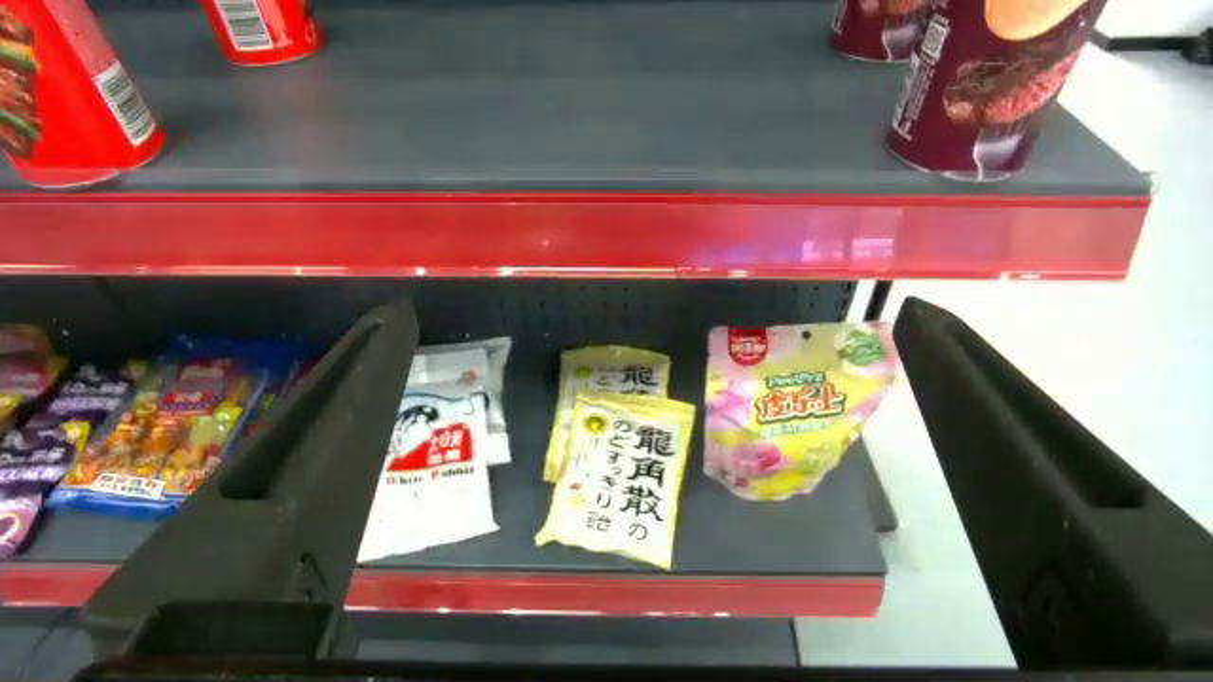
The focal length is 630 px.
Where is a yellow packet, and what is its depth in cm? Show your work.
Position in the image: (616, 455)
Edge pixels: (565, 462), (680, 485)
Apparent size = sqrt((680 - 565)**2 + (485 - 462)**2) = 117 px
Physical size ~ 12.1 cm
Distance = focal length * physical size / apparent size = 630 * 12.1 / 117 = 65.2 cm
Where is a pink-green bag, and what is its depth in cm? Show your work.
Position in the image: (787, 410)
Edge pixels: (706, 412), (872, 412)
Apparent size = 872 - 706 = 166 px
Physical size ~ 15.8 cm
Distance = focal length * physical size / apparent size = 630 * 15.8 / 166 = 60.0 cm
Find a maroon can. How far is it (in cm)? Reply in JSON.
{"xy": [986, 76], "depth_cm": 26.7}
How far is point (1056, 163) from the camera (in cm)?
30.3
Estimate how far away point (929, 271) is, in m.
0.31
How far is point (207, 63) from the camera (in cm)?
42.9
